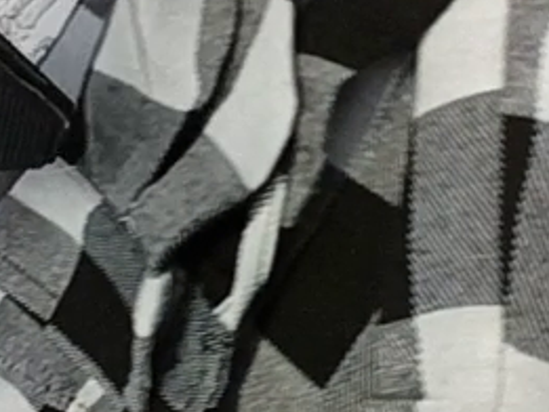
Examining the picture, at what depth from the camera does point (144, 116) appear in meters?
0.191

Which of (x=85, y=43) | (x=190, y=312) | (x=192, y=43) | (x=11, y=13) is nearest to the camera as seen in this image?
(x=190, y=312)

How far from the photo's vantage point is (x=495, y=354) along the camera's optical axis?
4.60 inches

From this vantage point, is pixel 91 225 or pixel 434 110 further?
pixel 91 225

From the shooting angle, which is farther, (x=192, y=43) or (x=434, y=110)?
(x=192, y=43)

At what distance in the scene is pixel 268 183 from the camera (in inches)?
6.05

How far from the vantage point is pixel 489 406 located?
117mm

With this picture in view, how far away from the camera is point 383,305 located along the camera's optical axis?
138mm

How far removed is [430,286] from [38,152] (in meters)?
0.099

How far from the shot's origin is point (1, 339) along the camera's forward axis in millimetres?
213

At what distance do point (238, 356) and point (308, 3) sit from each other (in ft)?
0.267

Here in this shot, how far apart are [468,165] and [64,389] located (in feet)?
0.452

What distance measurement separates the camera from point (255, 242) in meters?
0.152

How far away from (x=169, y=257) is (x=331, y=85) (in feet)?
0.174

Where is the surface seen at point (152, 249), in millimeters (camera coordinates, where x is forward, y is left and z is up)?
(165, 28, -10)

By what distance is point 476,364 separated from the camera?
0.119m

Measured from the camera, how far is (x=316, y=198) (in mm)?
158

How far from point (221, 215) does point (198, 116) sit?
0.039 meters

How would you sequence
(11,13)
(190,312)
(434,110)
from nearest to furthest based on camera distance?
(434,110)
(190,312)
(11,13)

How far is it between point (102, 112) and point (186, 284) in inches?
2.53

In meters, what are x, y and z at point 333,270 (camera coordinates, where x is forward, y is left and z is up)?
(0.155, -0.013, -0.014)

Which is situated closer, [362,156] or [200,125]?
[362,156]

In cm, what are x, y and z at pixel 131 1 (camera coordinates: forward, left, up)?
(19.9, 4.0, 5.9)
